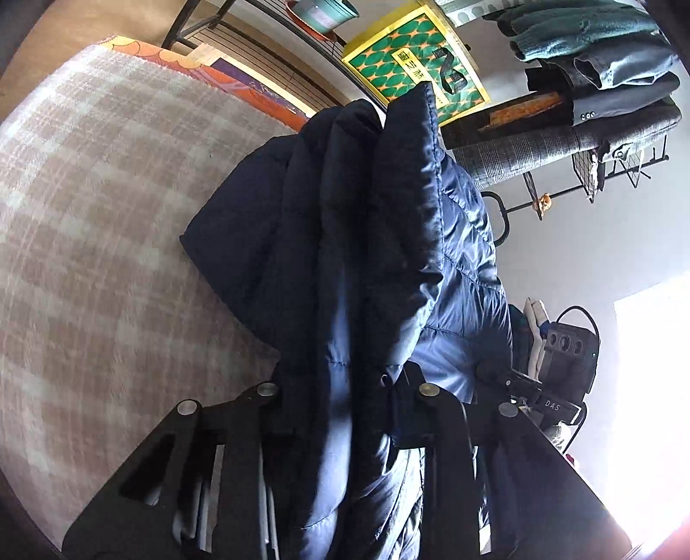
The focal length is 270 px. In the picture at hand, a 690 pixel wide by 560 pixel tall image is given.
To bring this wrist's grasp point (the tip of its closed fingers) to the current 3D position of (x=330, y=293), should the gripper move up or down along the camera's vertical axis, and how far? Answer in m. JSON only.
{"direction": "up", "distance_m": 0.027}

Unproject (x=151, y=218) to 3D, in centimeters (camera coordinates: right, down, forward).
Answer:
(-9.6, -2.6, 10.2)

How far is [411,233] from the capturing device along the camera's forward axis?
10.0 centimetres

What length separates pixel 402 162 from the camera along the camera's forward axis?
0.103 m

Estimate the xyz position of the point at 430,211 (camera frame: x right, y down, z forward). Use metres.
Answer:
(0.033, -0.024, 0.100)

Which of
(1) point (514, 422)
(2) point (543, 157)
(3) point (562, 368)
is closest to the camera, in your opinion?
(1) point (514, 422)

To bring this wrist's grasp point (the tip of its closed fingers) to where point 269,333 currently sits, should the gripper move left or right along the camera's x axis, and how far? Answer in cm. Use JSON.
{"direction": "left", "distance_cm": 3.5}

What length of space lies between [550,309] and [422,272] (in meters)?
1.539

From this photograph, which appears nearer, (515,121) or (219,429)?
(219,429)

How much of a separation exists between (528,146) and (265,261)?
0.795 metres

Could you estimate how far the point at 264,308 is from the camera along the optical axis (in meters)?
0.112

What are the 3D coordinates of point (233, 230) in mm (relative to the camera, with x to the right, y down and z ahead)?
(-53, -19, 113)

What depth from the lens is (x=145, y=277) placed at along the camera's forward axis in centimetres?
9.5

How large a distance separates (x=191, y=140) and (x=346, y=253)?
122 millimetres

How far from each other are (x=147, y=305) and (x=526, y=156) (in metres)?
0.846

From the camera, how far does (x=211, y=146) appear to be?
13.6 centimetres

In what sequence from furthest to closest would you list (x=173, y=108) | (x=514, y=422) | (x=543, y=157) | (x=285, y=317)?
(x=543, y=157), (x=173, y=108), (x=285, y=317), (x=514, y=422)

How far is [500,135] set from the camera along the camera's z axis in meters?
0.625

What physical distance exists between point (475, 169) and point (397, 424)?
78.2cm

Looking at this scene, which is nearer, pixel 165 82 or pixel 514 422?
pixel 514 422

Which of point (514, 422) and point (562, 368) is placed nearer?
point (514, 422)

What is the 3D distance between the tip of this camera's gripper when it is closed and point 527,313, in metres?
0.599

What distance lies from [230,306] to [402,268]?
7.7 centimetres

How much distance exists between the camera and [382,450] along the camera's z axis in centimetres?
8.3

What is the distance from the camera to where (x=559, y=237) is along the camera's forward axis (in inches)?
47.01

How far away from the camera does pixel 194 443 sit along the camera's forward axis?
5.5cm

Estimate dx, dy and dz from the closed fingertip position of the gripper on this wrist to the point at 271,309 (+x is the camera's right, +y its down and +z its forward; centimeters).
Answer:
(-3.3, -1.8, -1.9)
